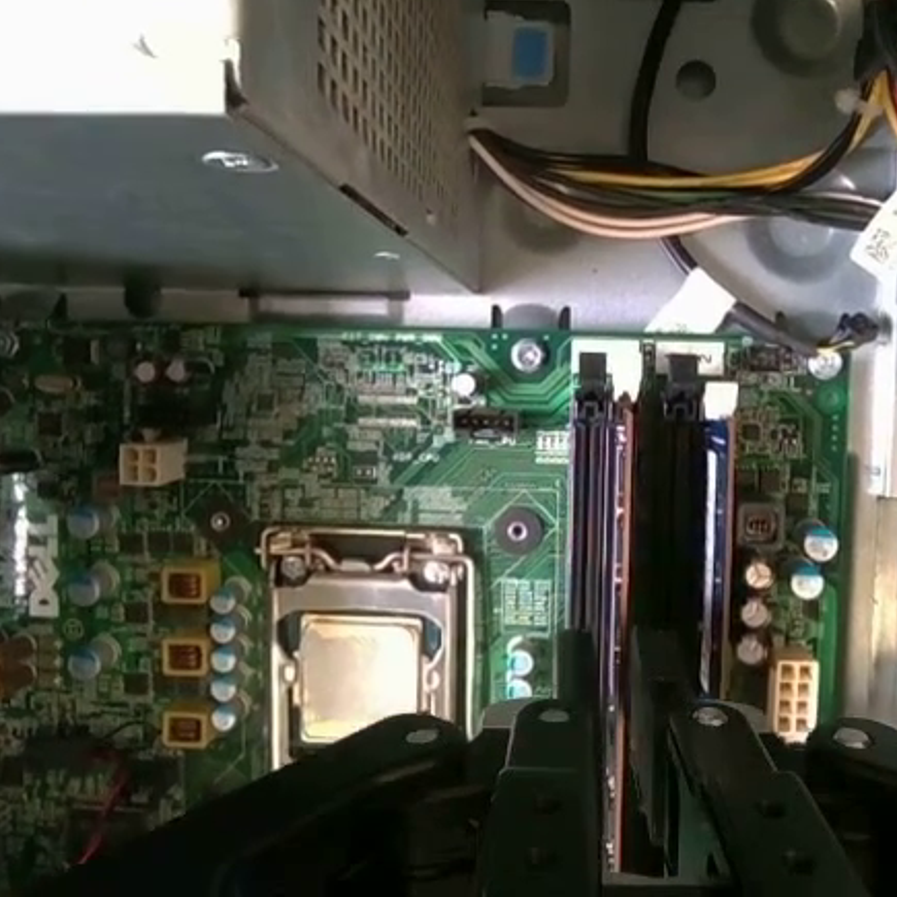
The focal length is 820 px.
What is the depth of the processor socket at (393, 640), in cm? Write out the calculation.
Physical size: about 5.0 cm
Endpoints: (272, 647), (472, 636)
Size in pixels = sqrt((472 - 272)^2 + (647 - 636)^2) = 200 px
Depth = focal length * physical size / size in pixels = 820 * 5.0 / 200 = 20.5 cm
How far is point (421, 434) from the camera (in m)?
0.202
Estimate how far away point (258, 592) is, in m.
0.204
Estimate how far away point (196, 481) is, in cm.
20.4
